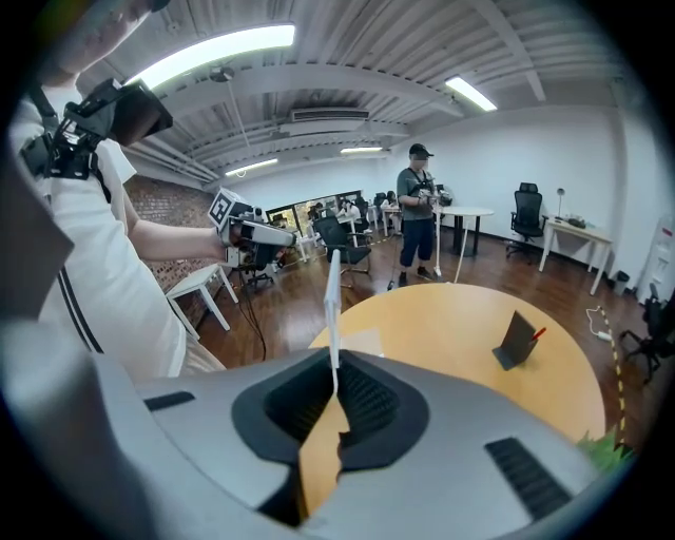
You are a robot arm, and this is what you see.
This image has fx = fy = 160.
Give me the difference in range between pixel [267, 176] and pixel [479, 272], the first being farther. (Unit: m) 2.58 m.
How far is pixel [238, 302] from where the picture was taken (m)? 2.57 m.
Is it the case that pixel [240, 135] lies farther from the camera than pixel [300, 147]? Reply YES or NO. NO.
